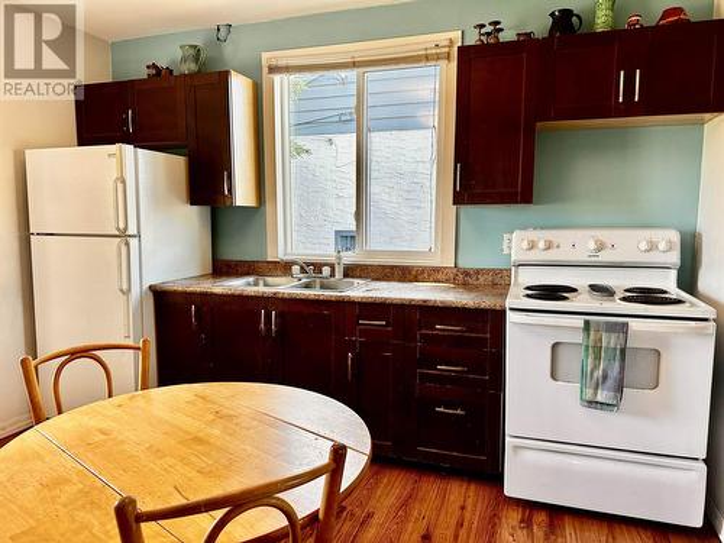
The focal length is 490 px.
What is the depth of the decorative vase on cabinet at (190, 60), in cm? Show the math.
Edge pixels: (191, 43), (191, 73)
Real size ≈ 19.4 cm
Apparent size = 73 - 43 = 30 px
Depth = focal length · real size / apparent size = 490 · 19.4 / 30 = 316.9 cm
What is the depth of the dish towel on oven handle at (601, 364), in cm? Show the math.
Edge pixels: (606, 319), (599, 409)
Real size ≈ 35.4 cm
Apparent size = √((606 - 599)² + (409 - 319)²) = 90 px
Depth = focal length · real size / apparent size = 490 · 35.4 / 90 = 192.7 cm
